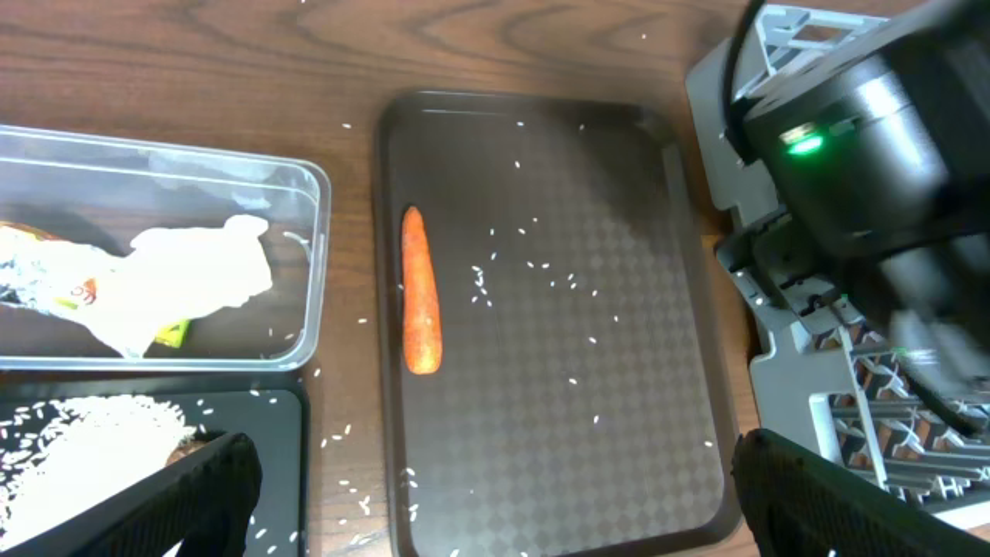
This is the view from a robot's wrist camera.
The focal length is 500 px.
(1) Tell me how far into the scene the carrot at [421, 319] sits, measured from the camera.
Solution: 37.8 centimeters
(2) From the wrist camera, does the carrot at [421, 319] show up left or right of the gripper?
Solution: left
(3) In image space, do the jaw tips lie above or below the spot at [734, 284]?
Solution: below
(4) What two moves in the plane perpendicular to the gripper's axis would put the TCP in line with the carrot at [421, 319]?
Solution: left by 5.8 centimeters, down by 12.1 centimeters
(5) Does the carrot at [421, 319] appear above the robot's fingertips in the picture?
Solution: yes
